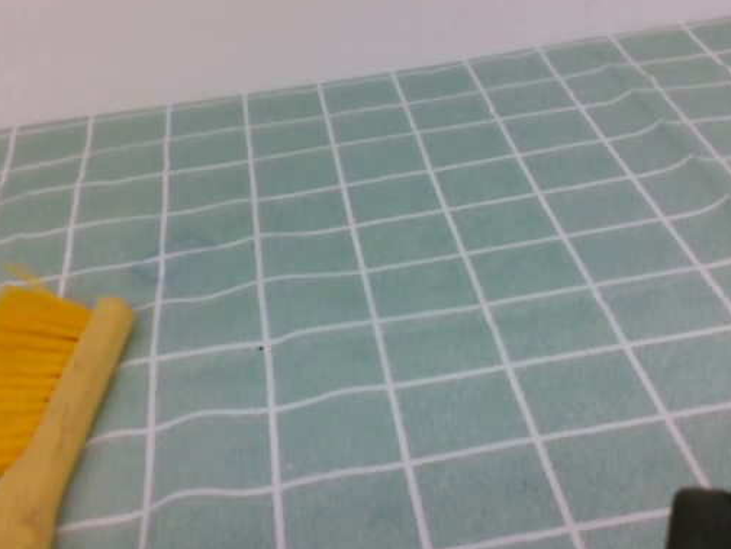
- Which object has the greater depth, the brush @ (32, 445) or the spot at pixel (357, 73)?
- the spot at pixel (357, 73)
- Estimate depth: the spot at pixel (48, 477).
- 0.302 metres
- Estimate the real-world distance between the brush @ (32, 445) and the spot at pixel (618, 353).
- 0.222 metres
- When you look at this picture and think about how far things are from the camera, which would you say is nearer, the spot at pixel (337, 498) or the spot at pixel (695, 238)?
- the spot at pixel (337, 498)
- Is the separation between the spot at pixel (112, 449) and the camera under 0.6 metres?
- yep
- Work out how far the spot at pixel (618, 353) is from the camera's viewpoint.
- 0.343 metres
- the depth at the spot at pixel (445, 387)?
- 0.337 metres
